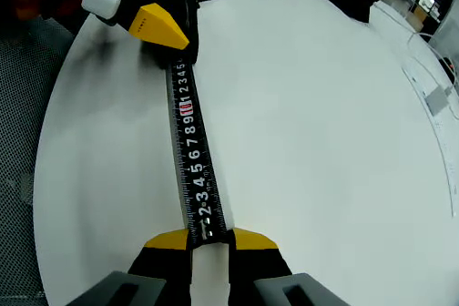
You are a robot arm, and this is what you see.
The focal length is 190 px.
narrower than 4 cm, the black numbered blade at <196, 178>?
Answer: Yes.
